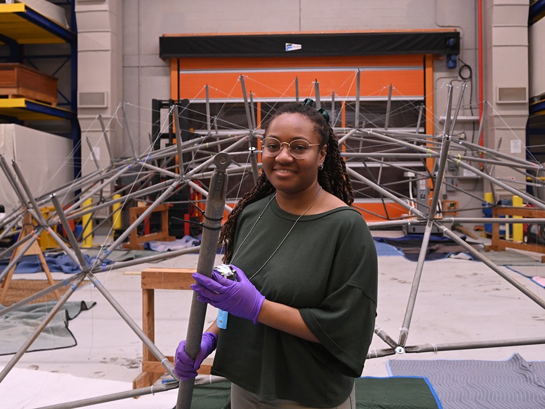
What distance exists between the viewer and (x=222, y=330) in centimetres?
161

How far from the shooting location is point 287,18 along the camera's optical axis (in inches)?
479

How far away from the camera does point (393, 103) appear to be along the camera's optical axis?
1180 centimetres

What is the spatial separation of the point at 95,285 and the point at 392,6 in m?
10.6

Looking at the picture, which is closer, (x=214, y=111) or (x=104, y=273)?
(x=104, y=273)

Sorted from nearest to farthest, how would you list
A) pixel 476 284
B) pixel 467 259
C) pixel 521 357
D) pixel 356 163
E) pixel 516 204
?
pixel 521 357, pixel 476 284, pixel 467 259, pixel 516 204, pixel 356 163

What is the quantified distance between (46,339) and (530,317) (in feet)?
14.4

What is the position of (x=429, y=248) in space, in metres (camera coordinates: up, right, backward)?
(-0.74, 2.67, -9.01)

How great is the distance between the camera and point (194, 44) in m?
11.9

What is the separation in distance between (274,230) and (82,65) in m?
11.6

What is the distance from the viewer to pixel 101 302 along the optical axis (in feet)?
19.3

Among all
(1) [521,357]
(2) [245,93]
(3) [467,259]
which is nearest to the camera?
(1) [521,357]

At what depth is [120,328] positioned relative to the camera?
4.95 metres

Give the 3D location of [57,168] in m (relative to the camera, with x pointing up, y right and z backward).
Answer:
(0.77, -4.59, -11.56)

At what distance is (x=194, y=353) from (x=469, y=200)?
35.9ft

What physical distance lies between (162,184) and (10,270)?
1.98 metres

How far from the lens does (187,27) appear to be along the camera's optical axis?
1238 cm

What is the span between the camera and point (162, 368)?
3.37 meters

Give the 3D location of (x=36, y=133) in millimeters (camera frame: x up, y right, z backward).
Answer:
(1398, -4644, -10668)

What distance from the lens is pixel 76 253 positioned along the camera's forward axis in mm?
3493

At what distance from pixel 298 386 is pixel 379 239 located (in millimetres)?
9420

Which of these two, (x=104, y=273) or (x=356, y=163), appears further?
(x=356, y=163)
